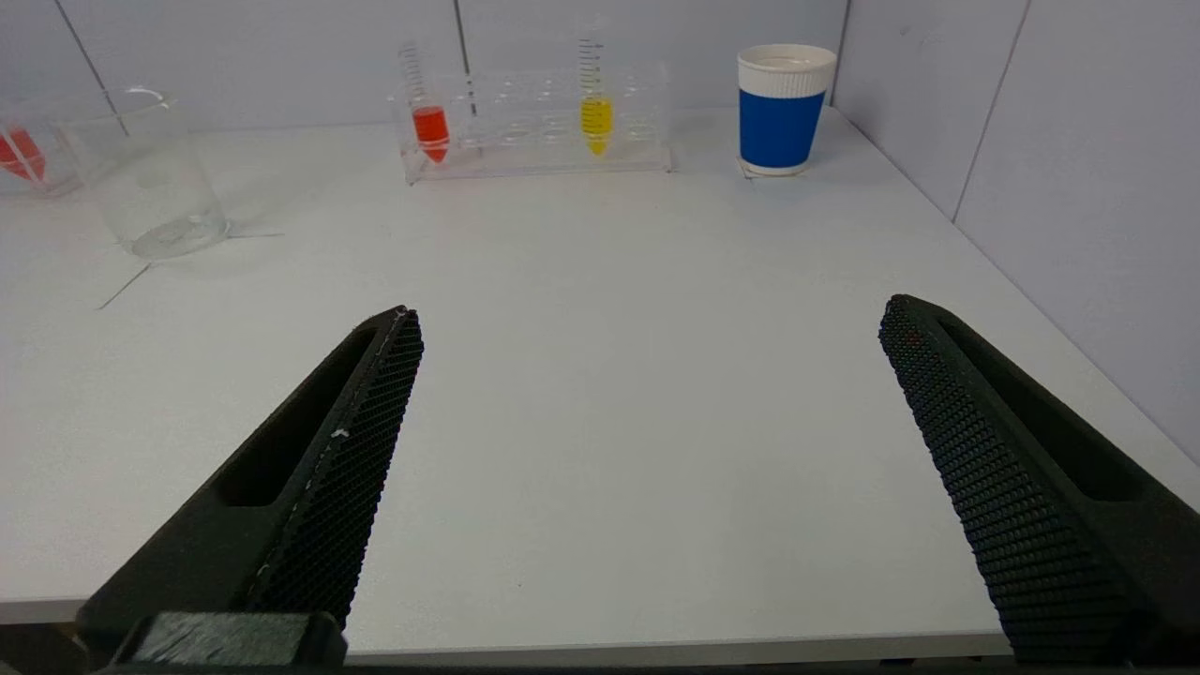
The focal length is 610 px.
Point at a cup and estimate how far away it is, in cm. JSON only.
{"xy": [785, 71], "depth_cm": 46.1}
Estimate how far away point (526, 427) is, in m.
0.299
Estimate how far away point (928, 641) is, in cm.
21.0
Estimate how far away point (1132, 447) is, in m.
0.273
